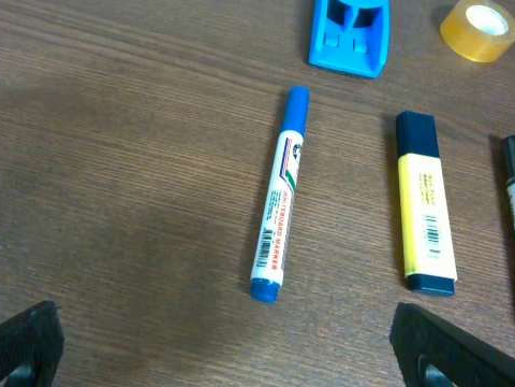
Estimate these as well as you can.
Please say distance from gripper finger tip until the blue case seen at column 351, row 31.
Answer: 254 mm
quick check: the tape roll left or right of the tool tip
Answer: right
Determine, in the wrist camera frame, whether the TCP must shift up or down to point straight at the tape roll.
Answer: up
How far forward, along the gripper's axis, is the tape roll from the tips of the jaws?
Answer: 229 mm
